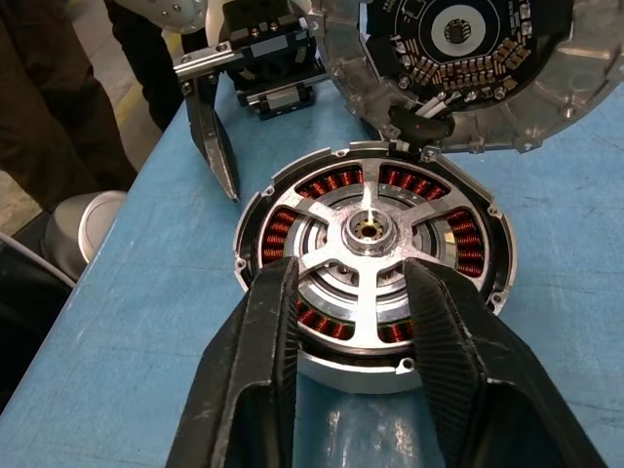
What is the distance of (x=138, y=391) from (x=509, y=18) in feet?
0.566

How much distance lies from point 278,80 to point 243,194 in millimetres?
75

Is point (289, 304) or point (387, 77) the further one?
point (387, 77)

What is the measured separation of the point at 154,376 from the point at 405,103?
138 mm

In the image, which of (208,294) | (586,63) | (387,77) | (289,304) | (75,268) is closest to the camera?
(289,304)

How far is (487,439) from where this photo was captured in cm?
6.2

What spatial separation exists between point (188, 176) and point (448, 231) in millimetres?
144

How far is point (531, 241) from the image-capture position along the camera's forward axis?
0.511 ft

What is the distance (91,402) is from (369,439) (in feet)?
0.347

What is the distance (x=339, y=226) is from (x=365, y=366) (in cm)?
4.3

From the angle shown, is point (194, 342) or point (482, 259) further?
point (194, 342)

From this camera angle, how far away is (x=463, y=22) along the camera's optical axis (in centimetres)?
10.7

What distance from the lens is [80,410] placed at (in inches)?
5.70

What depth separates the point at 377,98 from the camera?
5.32 inches

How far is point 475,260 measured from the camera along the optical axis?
0.393 feet

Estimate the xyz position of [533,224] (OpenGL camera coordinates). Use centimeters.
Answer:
(9.4, 0.5, -16.0)

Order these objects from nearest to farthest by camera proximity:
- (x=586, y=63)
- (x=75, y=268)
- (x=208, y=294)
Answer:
(x=586, y=63) < (x=208, y=294) < (x=75, y=268)

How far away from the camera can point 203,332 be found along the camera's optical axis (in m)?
0.155

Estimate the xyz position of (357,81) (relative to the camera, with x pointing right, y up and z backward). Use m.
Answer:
(0.017, 0.054, -0.132)

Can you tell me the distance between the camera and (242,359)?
63 mm

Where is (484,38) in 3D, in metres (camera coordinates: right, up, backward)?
(0.050, 0.057, -0.108)

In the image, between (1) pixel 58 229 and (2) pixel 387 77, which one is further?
(1) pixel 58 229

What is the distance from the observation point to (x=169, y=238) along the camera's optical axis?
0.187m
